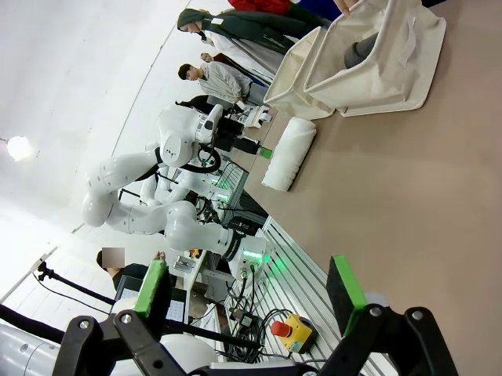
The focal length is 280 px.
Prompt: For a two-finger grasp, how wide is the white towel at pixel [289, 153]? No need to be exact. Tell me briefly.
Response: Somewhere near 8 cm.

Prompt: longest dimension the white towel at pixel [289, 153]
No need to be exact. Tell me briefly.
Response: close to 20 cm

